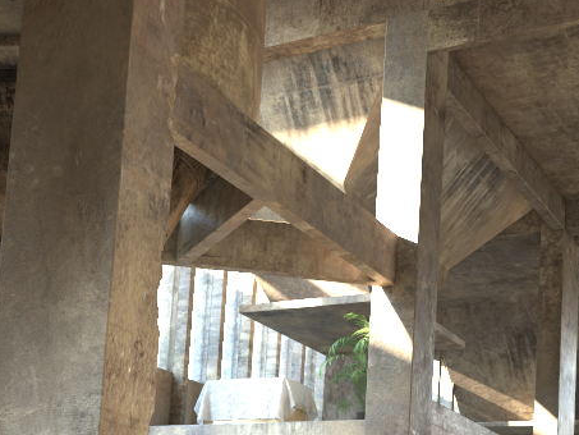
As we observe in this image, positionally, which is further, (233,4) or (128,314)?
(233,4)

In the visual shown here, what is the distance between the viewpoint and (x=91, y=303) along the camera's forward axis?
26.2 ft

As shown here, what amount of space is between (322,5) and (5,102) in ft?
21.8

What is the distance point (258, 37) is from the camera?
12.5m

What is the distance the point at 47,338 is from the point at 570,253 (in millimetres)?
15499

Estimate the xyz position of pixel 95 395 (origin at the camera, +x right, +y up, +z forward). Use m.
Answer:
(-1.35, -1.21, 7.70)

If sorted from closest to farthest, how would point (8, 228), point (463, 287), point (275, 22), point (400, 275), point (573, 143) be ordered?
point (8, 228)
point (400, 275)
point (275, 22)
point (573, 143)
point (463, 287)

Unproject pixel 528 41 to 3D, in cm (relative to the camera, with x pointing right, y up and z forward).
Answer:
(324, 230, 1637)

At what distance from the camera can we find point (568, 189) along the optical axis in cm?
2128

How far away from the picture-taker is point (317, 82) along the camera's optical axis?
671 inches

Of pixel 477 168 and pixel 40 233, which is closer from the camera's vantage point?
pixel 40 233

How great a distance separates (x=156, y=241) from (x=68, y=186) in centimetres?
75

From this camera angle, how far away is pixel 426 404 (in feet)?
47.3

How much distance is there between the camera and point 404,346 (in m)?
14.3

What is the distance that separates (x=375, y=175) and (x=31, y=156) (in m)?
9.65

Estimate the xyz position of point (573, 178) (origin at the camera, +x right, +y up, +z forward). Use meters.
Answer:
(5.01, 0.63, 20.77)

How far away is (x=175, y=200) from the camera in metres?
12.0

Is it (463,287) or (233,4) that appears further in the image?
(463,287)

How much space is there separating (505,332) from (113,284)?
1989 cm

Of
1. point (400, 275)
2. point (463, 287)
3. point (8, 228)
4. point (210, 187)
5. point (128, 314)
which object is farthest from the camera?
point (463, 287)

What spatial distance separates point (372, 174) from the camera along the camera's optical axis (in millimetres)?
17711

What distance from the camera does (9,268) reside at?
8464 mm

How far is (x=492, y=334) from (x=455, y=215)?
760 centimetres
